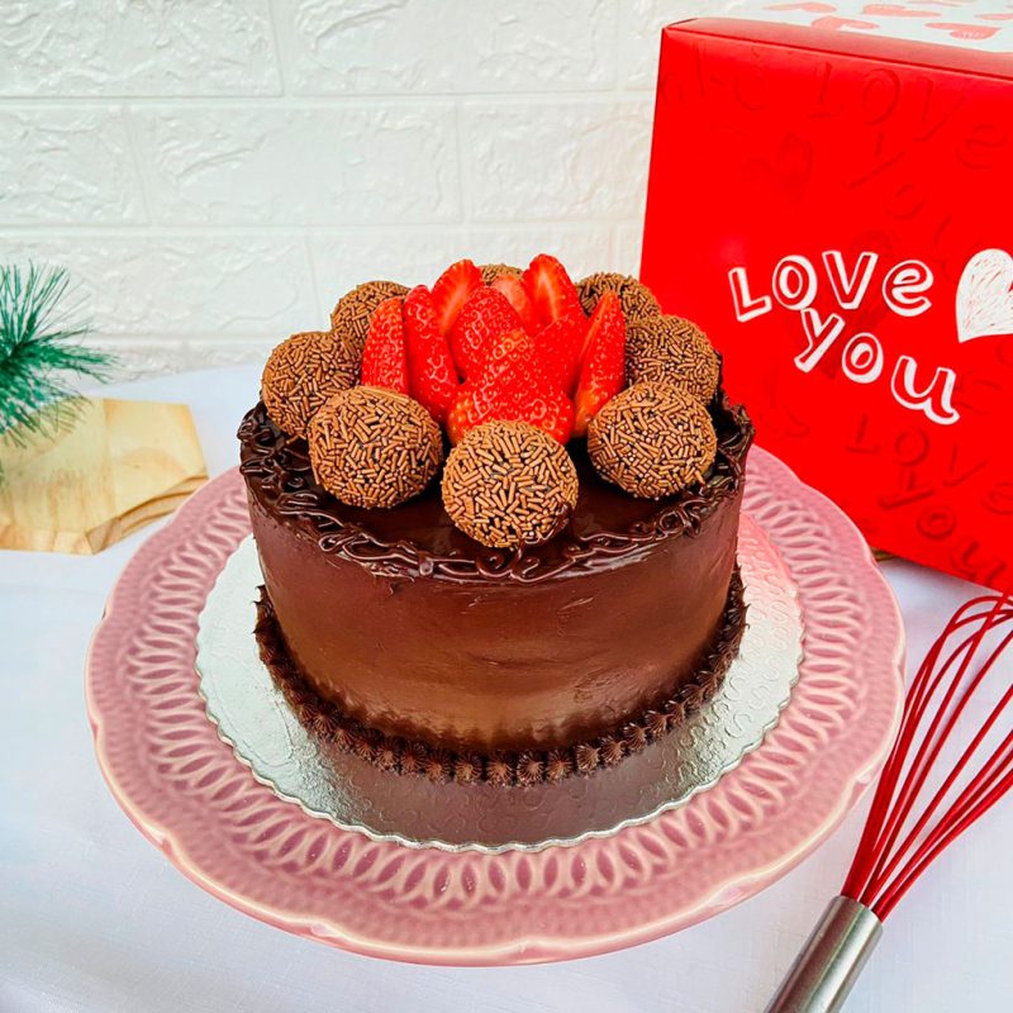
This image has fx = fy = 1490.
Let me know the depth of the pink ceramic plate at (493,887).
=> 42.5 centimetres
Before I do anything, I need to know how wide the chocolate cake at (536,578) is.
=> 15.0 centimetres
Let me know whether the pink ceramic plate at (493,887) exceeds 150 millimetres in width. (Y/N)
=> Y
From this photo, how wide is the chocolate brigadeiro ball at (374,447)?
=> 3.9 centimetres
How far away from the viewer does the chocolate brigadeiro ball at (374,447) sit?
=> 43.0 centimetres
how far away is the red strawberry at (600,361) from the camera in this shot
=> 46.8 centimetres
